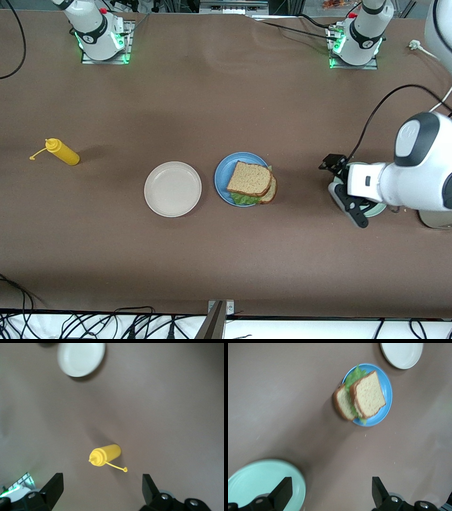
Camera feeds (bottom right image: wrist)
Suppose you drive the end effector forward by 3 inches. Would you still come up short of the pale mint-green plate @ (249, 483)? Yes
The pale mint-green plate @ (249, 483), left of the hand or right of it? Left
